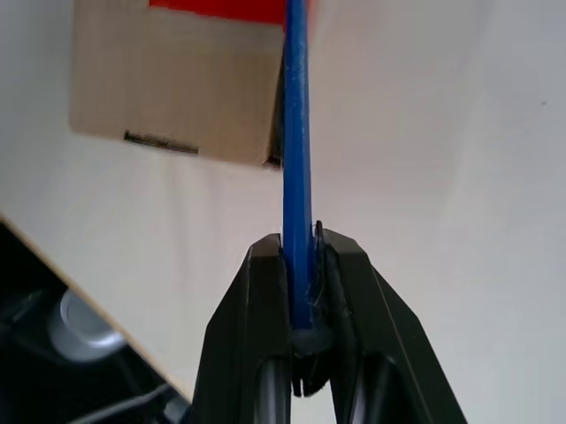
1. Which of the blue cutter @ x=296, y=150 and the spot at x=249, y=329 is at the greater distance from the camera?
My answer is the blue cutter @ x=296, y=150.
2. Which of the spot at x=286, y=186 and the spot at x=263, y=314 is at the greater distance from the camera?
My answer is the spot at x=286, y=186.
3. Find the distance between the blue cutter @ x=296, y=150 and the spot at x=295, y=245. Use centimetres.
I'd say 2.3 centimetres.
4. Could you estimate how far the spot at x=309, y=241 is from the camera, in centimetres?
About 8.0 centimetres from the camera.
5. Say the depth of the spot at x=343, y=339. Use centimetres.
That's 6.3 centimetres.
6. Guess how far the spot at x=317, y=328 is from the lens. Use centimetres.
7.0 centimetres or so.
